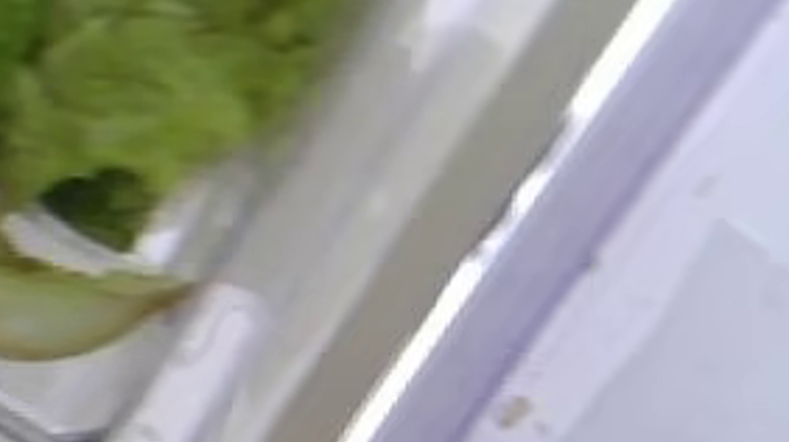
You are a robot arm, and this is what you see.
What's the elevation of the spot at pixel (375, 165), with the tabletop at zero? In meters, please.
It's 0.000 m up.
